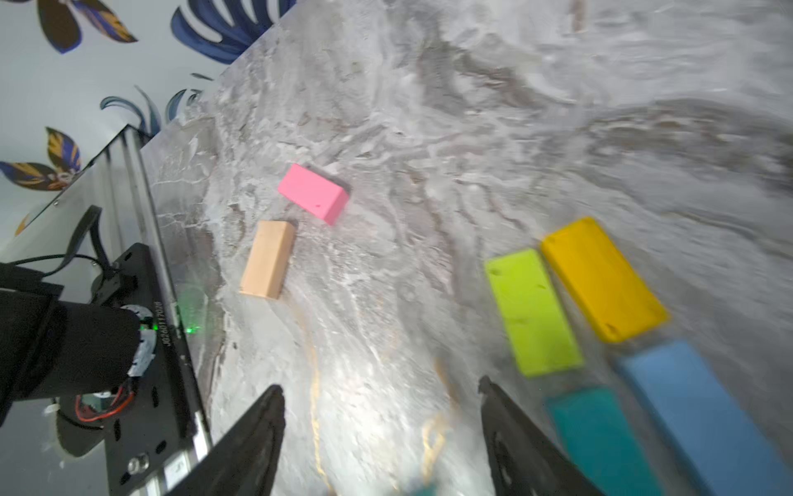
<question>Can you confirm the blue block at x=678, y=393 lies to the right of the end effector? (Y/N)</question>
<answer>Y</answer>
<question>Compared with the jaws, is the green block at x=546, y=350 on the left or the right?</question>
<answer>right</answer>
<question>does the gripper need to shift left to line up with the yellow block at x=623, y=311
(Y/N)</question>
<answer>N</answer>
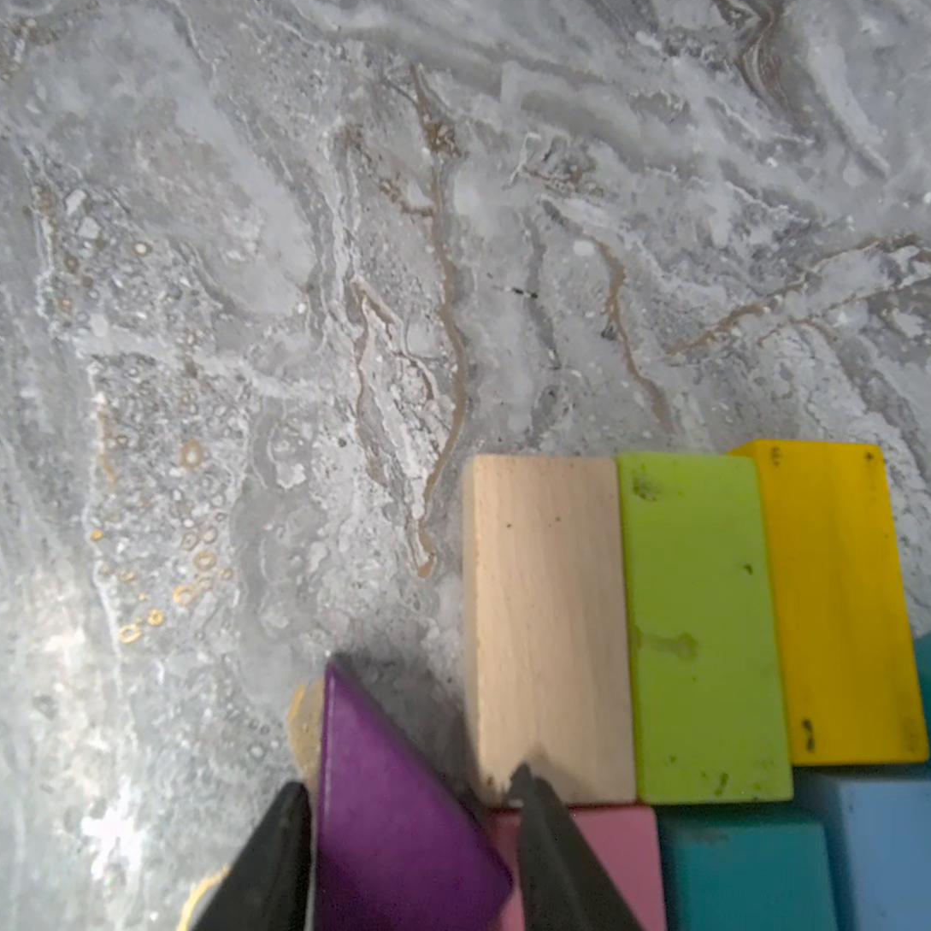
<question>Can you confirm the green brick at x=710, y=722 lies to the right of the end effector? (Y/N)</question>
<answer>Y</answer>
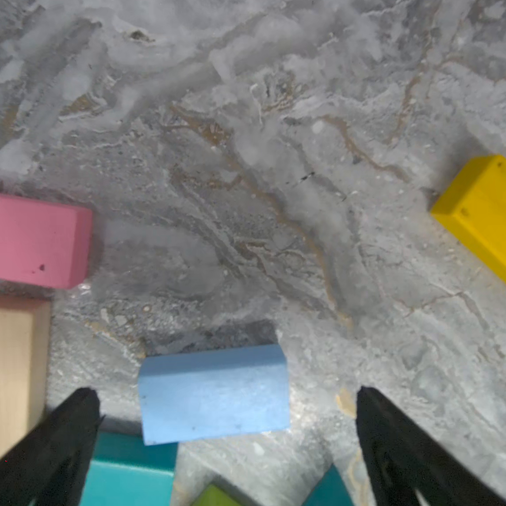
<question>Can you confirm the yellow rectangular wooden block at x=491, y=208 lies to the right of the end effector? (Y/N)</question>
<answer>Y</answer>
